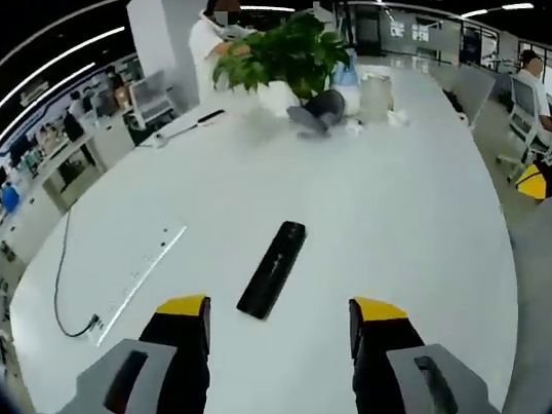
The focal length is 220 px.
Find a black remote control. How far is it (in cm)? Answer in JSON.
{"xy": [257, 301], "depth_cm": 23.8}
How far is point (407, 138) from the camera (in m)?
0.47
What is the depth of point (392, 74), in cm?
99.2
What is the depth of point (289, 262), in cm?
27.9
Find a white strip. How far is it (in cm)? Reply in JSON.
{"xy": [118, 313], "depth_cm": 23.4}
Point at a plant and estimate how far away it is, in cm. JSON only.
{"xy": [296, 53], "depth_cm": 46.2}
